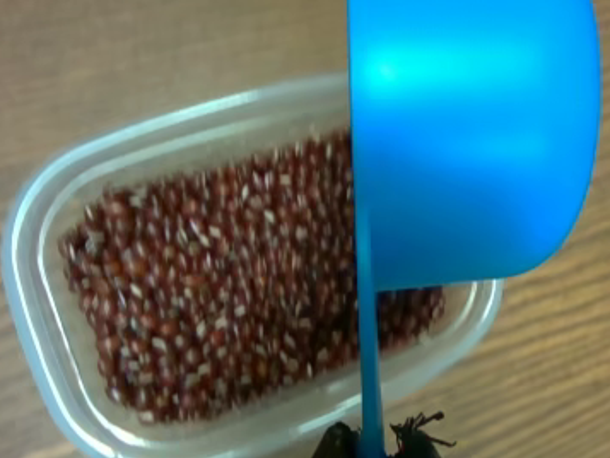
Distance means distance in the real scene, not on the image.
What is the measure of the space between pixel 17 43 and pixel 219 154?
0.386 feet

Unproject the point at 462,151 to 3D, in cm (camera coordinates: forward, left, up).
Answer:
(9.0, -2.6, 1.3)

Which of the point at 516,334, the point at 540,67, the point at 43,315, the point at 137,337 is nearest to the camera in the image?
the point at 540,67

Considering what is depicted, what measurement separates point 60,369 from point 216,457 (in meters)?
0.06

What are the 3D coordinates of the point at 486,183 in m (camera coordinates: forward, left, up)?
(0.092, -0.031, 0.008)

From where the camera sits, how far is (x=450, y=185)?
92mm

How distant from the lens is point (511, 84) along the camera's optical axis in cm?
8.8

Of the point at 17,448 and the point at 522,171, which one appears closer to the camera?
the point at 522,171

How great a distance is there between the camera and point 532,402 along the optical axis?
260 millimetres

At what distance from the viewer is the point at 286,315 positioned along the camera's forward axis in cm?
23.1

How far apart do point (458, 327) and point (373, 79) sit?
0.429 ft

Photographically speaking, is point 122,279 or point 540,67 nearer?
point 540,67

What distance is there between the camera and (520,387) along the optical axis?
0.26 m

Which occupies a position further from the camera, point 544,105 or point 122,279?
point 122,279

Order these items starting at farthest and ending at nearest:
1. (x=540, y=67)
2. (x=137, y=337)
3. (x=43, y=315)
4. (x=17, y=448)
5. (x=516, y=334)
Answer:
1. (x=516, y=334)
2. (x=17, y=448)
3. (x=137, y=337)
4. (x=43, y=315)
5. (x=540, y=67)

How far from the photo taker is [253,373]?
22.0 cm

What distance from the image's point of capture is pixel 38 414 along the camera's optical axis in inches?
9.62

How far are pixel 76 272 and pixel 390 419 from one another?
0.484 ft

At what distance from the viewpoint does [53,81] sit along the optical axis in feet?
0.88

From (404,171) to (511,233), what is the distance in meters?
0.02

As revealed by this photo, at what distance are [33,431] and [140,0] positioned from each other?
0.646 ft

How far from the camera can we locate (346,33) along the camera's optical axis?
0.28 metres

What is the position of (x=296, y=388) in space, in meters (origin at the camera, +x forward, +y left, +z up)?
(0.217, 0.003, -0.062)
